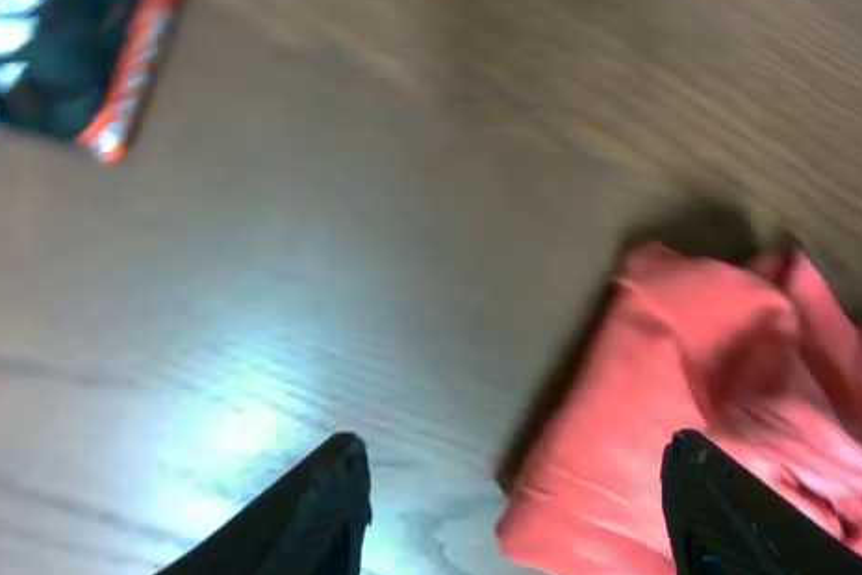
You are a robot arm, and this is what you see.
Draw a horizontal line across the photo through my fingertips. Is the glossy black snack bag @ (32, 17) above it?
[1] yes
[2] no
[1]
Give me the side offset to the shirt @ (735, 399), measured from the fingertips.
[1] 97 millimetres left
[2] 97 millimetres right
[2]
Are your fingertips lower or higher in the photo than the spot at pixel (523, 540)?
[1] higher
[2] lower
[1]
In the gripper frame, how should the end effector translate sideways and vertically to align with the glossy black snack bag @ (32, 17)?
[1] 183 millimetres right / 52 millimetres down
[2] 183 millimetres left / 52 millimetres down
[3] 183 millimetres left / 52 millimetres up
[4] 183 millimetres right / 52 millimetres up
[3]
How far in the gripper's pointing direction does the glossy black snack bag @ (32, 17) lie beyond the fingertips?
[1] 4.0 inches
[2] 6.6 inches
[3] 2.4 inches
[2]
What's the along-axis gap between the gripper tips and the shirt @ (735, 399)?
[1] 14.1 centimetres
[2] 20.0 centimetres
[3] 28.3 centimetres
[1]
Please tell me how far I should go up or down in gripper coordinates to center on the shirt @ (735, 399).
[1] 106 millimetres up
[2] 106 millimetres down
[2]
